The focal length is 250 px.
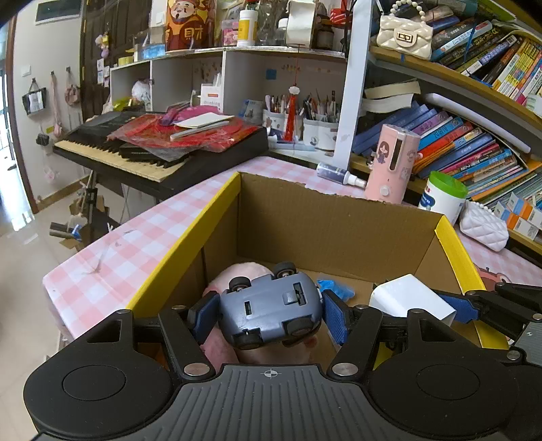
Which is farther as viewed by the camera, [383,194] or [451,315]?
[383,194]

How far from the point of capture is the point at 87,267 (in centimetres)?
27.7

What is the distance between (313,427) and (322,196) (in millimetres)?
236

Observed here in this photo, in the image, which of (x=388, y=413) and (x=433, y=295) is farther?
(x=433, y=295)

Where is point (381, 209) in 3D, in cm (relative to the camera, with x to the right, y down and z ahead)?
(11.6, -2.6, 25.1)

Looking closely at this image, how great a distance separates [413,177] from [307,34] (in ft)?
1.367

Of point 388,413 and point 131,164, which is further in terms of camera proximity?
point 131,164

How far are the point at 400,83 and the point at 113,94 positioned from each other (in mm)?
1288

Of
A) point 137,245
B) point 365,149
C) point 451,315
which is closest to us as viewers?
point 451,315

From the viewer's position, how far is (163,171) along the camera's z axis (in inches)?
19.72

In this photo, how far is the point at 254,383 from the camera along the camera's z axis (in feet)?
0.180

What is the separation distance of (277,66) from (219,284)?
90.9cm

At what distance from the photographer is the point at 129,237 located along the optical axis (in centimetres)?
33.8

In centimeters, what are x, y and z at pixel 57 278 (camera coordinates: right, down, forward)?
(-29.7, 6.2, 25.1)

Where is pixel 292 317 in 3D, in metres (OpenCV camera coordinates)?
(0.010, 0.043, 0.125)

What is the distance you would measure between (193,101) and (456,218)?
98.6 centimetres

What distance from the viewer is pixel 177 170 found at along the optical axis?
0.502 meters

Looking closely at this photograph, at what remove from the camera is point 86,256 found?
294 millimetres

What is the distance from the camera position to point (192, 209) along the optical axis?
1.366 ft

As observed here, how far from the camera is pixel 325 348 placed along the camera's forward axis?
0.231m

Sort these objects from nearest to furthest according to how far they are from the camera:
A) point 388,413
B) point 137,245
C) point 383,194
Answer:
point 388,413, point 137,245, point 383,194

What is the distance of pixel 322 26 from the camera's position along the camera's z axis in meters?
0.492

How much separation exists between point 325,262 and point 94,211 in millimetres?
1238
